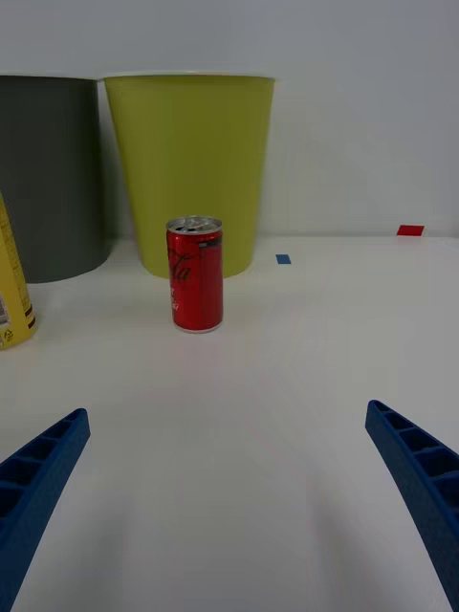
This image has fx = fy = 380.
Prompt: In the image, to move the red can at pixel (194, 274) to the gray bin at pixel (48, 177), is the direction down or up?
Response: up

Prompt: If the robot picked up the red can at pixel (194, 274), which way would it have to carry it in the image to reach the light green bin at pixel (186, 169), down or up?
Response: up

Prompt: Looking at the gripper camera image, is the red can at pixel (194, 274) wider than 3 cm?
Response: yes

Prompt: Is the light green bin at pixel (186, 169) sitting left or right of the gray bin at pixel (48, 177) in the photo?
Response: right

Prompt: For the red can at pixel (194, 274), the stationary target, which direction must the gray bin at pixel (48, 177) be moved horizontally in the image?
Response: right

